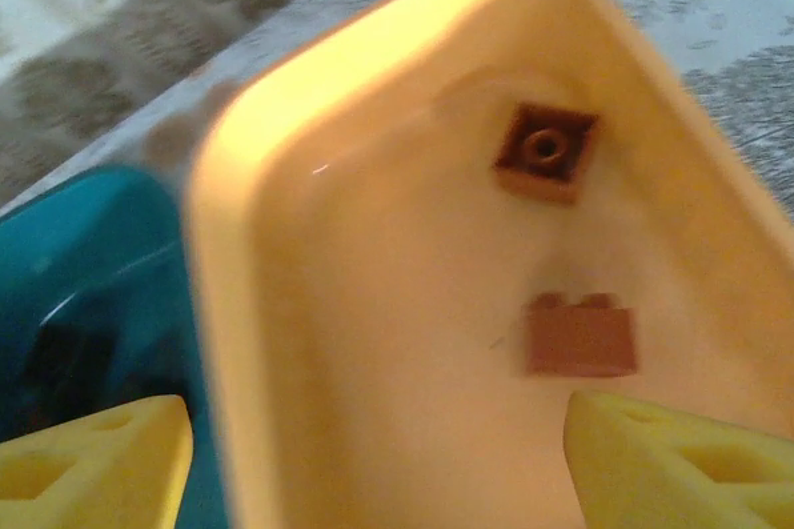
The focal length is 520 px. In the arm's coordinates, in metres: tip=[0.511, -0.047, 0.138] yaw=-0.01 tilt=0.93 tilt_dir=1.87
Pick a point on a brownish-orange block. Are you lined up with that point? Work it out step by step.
Brownish-orange block: at (585, 339)
Spot straight below the gripper: (496, 438)
Error right in the image ≈ 0.037 m
Error up in the image ≈ 0.026 m
Image right, in the arm's axes = (cos(yaw), sin(yaw)) = (cos(-0.01), sin(-0.01)) = (1.000, -0.010)
Image up, in the arm's axes = (-sin(yaw), cos(yaw)) = (0.010, 1.000)
Move = error right × image right + error up × image up = 0.037 × (1.000, -0.010) + 0.026 × (0.010, 1.000) = (0.037, 0.026) m
New position = tip + move = (0.511, -0.047) + (0.037, 0.026) = (0.548, -0.021) m
Distance to move = √(0.037² + 0.026²) = 0.045 m
Lined up (within 0.02 m)? 0.045 ≥ 0.02, so no
